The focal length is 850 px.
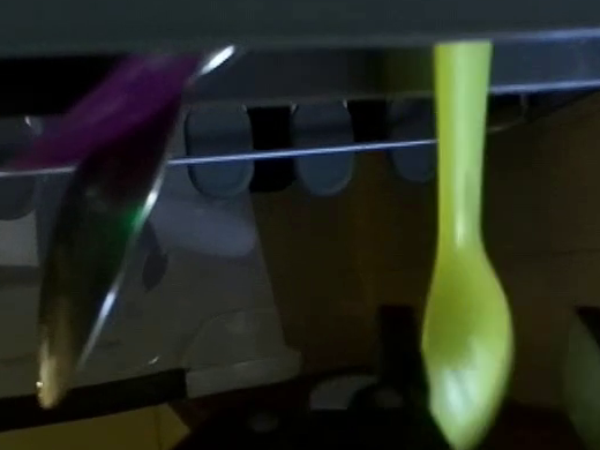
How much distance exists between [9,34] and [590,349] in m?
0.11

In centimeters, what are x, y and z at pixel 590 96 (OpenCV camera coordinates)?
(22.6, -10.0, 65.7)

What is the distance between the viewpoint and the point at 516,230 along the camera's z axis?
77.3 centimetres

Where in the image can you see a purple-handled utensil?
(99, 223)

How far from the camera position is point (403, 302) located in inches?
38.92

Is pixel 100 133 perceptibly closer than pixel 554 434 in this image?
Yes

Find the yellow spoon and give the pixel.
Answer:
(465, 338)

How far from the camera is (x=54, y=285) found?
0.15 m

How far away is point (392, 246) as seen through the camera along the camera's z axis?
100.0 cm

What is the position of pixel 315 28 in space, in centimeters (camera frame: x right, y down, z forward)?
(0.2, -2.8, 12.3)

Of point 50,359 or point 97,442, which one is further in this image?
point 97,442

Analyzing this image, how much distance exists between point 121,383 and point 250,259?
0.461 ft

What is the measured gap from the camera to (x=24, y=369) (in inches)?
22.71

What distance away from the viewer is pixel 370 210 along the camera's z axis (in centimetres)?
100.2

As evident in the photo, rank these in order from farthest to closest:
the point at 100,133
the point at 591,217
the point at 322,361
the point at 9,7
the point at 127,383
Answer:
1. the point at 322,361
2. the point at 591,217
3. the point at 127,383
4. the point at 100,133
5. the point at 9,7

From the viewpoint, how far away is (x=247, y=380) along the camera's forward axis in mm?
644

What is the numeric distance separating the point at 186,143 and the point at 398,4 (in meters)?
0.36

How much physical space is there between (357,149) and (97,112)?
14.07 inches

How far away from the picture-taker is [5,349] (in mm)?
582
